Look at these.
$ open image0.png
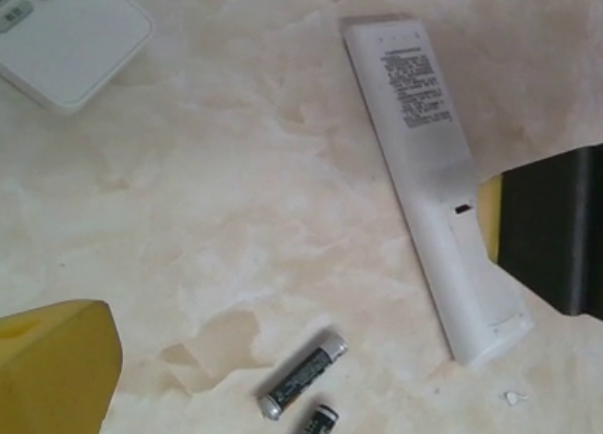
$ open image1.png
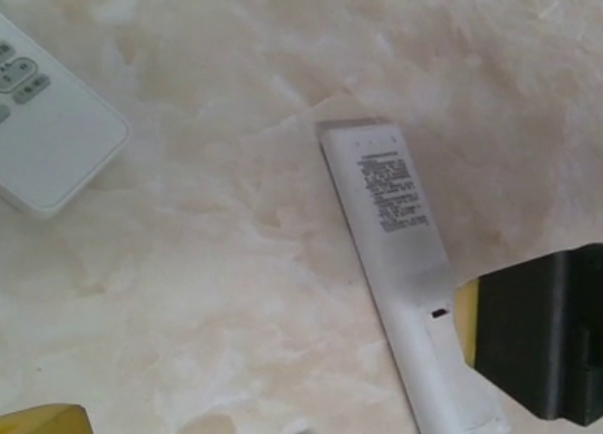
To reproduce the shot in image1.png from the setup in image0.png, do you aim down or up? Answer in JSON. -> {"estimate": "up"}
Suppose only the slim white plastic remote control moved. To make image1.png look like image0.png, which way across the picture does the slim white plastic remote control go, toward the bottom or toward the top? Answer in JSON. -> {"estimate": "toward the top"}
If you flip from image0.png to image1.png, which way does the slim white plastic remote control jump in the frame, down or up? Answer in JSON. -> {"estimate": "down"}
